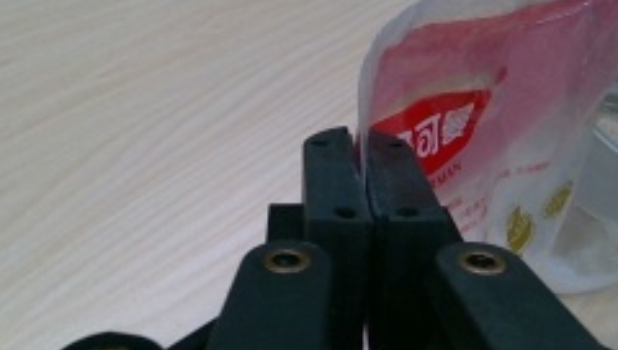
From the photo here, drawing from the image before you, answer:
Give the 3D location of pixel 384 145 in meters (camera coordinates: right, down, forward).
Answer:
(0.014, -0.006, 0.105)

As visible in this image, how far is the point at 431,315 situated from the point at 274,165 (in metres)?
0.26

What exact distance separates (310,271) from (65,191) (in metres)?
0.28

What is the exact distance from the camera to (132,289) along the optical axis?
0.28 m

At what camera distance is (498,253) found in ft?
0.24

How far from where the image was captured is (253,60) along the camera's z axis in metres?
0.41

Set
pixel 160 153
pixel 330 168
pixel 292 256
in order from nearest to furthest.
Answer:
pixel 292 256 → pixel 330 168 → pixel 160 153

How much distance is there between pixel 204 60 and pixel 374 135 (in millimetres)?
317

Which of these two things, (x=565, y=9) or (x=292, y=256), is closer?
(x=292, y=256)

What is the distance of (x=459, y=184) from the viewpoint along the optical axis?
0.14m

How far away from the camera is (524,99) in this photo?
127mm

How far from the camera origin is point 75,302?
0.877ft

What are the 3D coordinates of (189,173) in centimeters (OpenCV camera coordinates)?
(-7.0, -0.1, 32.9)

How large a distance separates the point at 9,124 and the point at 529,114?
318 millimetres

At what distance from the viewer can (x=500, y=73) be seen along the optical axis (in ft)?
0.39

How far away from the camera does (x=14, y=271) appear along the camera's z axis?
0.905ft

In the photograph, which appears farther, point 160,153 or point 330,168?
point 160,153

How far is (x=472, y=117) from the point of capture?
0.12m

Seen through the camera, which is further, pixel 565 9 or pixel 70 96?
pixel 70 96

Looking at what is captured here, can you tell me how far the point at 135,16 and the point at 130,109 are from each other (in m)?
0.11

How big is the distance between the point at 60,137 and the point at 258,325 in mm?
315

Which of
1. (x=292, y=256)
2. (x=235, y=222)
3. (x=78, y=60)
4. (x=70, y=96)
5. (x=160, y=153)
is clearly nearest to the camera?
(x=292, y=256)

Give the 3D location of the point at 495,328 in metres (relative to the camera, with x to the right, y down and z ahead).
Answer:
(0.021, 0.017, 0.062)
